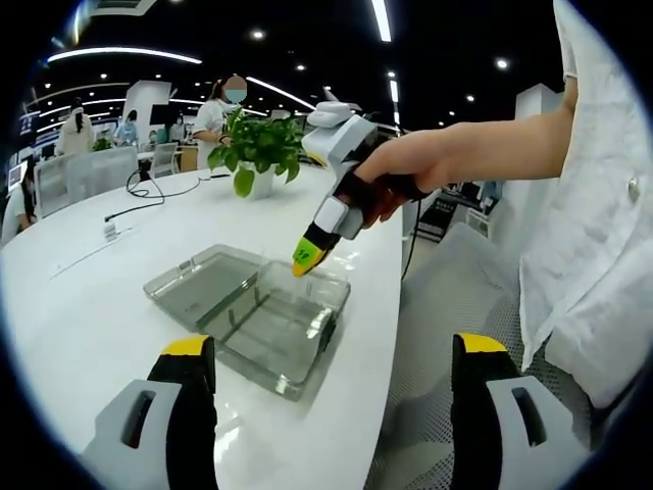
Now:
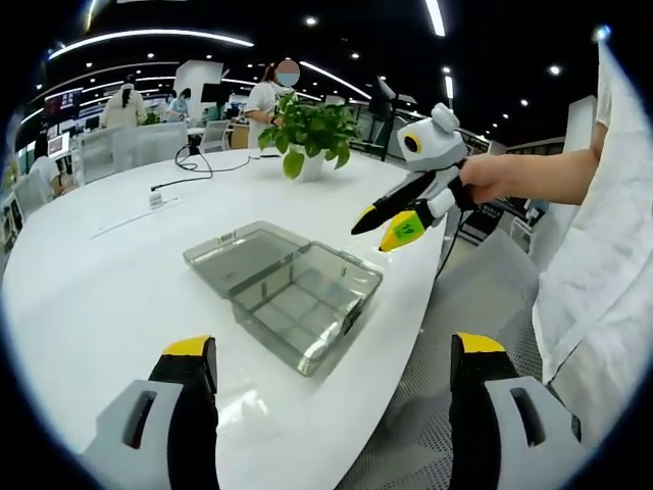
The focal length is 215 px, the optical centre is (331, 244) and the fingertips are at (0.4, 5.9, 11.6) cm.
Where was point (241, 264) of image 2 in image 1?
[204, 293]
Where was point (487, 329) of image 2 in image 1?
[466, 325]
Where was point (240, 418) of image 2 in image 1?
[233, 456]
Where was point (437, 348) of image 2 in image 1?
[418, 350]
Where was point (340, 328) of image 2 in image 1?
[317, 345]
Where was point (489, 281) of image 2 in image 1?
[458, 276]
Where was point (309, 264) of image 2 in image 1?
[273, 284]
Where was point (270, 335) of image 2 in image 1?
[247, 363]
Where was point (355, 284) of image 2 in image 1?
[323, 298]
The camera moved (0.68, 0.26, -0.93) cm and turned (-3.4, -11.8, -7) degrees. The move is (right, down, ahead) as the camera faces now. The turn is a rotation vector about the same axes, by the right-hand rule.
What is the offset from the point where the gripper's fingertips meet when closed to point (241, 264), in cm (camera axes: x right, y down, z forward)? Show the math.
In image 1: (204, 293)
Lens distortion: too large to triangulate
Depth by eye ≈ 27.0 cm
Right of the camera ≈ -12.0 cm
Down from the camera ≈ 2.8 cm
Offset = (right, down, depth) − fingertips = (-12.0, 2.8, 27.0) − (0.4, 5.9, 11.6) = (-12.4, -3.1, 15.4) cm
Between the fingers? no
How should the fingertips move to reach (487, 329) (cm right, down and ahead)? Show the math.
In image 1: (466, 325)
Lens distortion: too large to triangulate
Depth by eye ≈ 18.1 cm
Right of the camera ≈ 17.6 cm
Down from the camera ≈ 9.6 cm
Offset = (right, down, depth) − fingertips = (17.6, 9.6, 18.1) − (0.4, 5.9, 11.6) = (17.2, 3.7, 6.5) cm
Between the fingers? no
